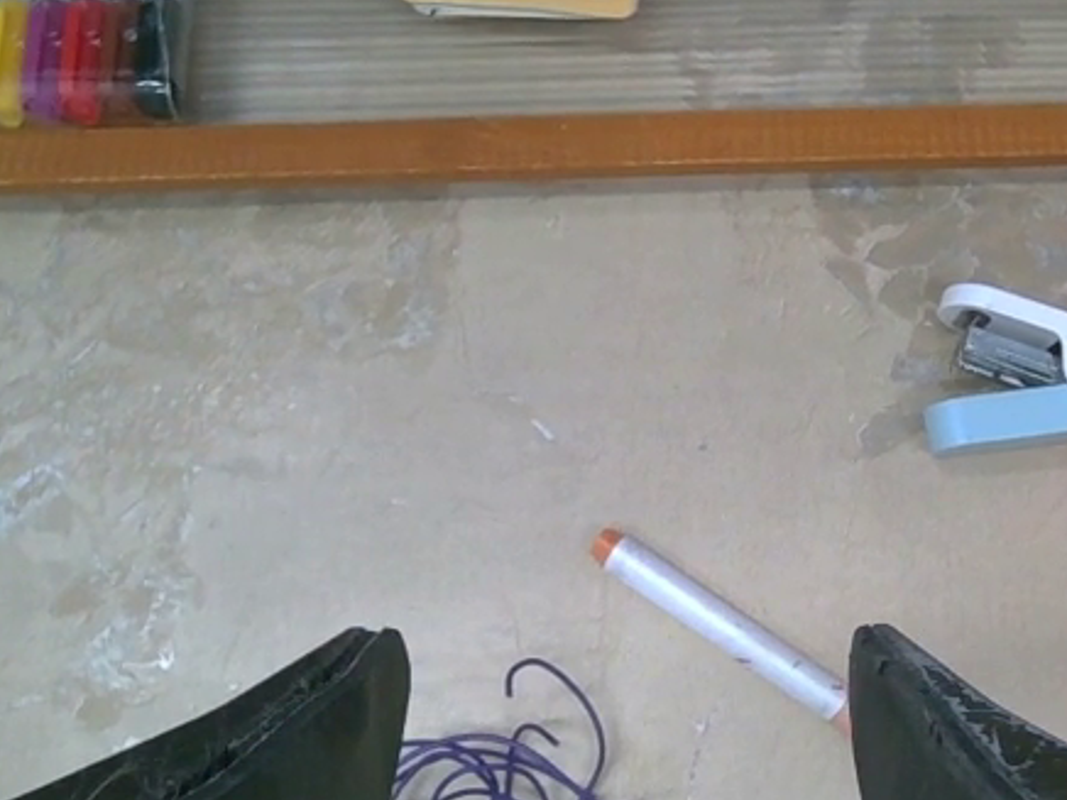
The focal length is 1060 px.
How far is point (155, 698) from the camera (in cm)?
33.1
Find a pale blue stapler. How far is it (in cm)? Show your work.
Location: (1063, 363)
Opposite edges: (1029, 444), (1045, 305)
Span in the image = √((1045 - 1029)² + (444 - 305)²) = 140 px
True span ≈ 4.5 cm
Distance = focal length × true span / span in the image = 1060 × 4.5 / 140 = 34.1 cm
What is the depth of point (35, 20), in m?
0.340
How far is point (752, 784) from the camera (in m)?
0.329
